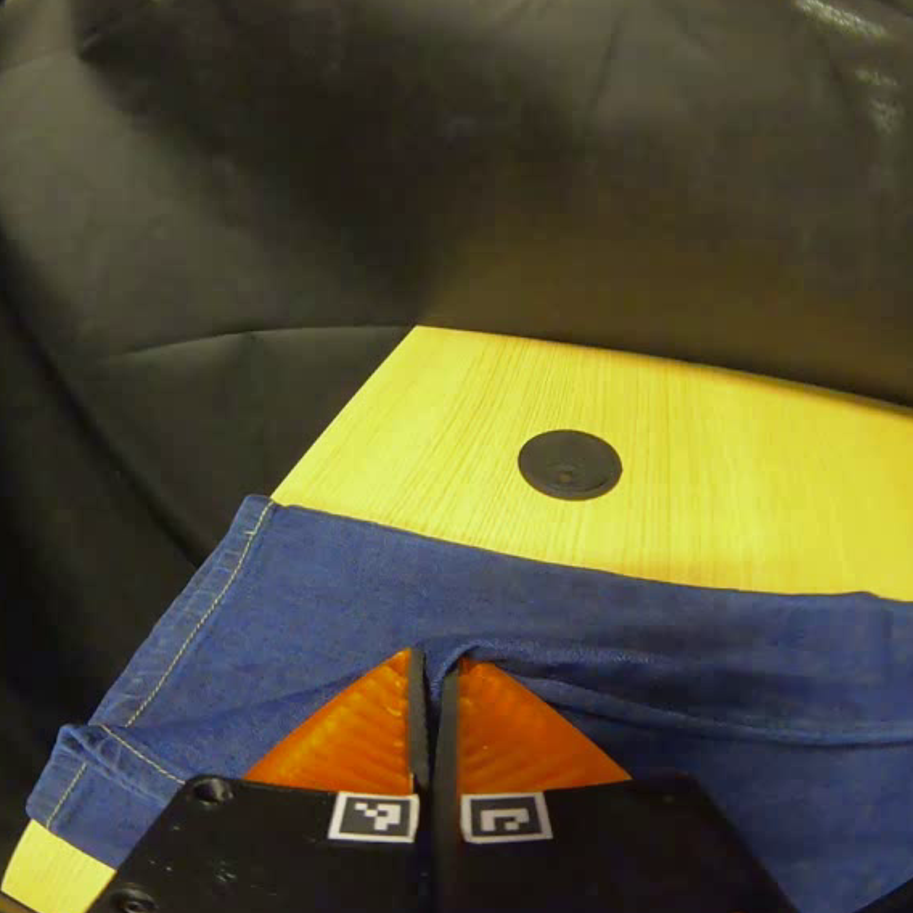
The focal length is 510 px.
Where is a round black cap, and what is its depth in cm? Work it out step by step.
Position in the image: (569, 465)
Opposite edges: (518, 464), (621, 464)
Apparent span = 621 - 518 = 103 px
Physical span ~ 5.3 cm
Distance from the camera = focal length * physical span / apparent span = 510 * 5.3 / 103 = 26.2 cm
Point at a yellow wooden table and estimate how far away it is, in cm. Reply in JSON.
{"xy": [780, 481], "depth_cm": 23.2}
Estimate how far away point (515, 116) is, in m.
0.241
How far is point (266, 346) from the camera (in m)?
0.408
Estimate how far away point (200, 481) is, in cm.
50.5
